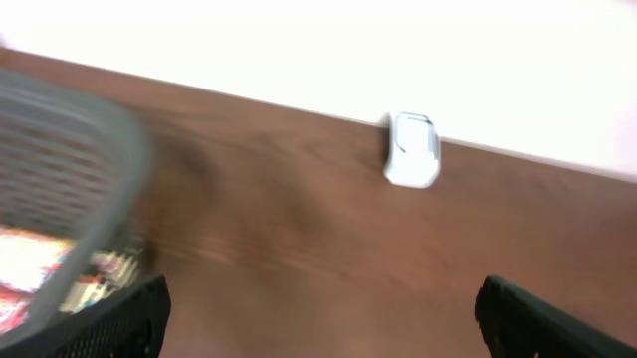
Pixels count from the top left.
fingertip approach offset of the snack bag at [34, 253]:
22 centimetres
the grey basket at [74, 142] depth along approach from the fingertips:
18 centimetres
lateral move to align with the grey basket:
left: 21 centimetres
